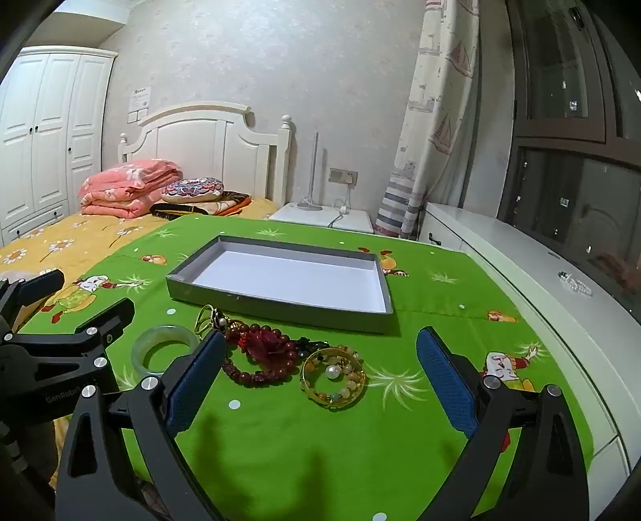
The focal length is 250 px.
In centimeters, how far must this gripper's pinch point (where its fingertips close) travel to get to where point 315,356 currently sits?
11.2

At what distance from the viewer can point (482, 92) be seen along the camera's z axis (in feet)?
2.413

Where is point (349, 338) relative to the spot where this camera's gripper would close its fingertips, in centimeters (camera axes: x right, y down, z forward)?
(3.0, 4.7, 14.6)

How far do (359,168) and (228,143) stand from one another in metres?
0.859

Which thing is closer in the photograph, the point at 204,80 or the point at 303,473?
the point at 303,473

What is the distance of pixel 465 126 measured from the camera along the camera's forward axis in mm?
809

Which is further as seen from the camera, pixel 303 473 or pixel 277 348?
pixel 277 348

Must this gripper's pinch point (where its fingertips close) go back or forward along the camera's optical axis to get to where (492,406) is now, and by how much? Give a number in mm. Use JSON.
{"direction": "back", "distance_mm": 76}

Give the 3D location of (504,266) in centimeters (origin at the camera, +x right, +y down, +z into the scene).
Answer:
(38.4, 0.3, 41.9)

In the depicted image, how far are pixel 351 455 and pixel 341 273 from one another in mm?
289

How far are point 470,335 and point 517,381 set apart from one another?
0.325 ft

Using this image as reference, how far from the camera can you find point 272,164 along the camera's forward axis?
1448mm

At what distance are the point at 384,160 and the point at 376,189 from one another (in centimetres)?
19.2

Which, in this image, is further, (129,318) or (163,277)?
(163,277)

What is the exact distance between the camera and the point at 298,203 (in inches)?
57.31

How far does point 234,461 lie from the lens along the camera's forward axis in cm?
13.2

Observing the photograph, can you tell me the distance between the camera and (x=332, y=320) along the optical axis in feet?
0.913

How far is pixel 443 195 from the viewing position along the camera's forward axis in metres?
0.969

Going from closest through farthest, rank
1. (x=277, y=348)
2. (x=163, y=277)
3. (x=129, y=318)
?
(x=129, y=318)
(x=277, y=348)
(x=163, y=277)

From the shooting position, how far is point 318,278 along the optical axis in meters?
0.386

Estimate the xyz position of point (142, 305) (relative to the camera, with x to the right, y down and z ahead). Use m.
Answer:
(-0.243, 0.056, 0.268)

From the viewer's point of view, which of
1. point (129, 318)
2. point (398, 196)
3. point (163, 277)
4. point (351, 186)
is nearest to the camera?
point (129, 318)

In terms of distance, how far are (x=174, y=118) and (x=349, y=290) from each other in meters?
1.821

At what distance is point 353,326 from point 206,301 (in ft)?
0.602

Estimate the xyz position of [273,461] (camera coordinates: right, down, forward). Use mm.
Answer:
(-36, 146, 139)

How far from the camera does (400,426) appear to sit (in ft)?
0.572

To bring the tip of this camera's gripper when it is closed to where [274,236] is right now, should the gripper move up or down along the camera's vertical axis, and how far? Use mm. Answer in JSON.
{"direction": "up", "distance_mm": 99}
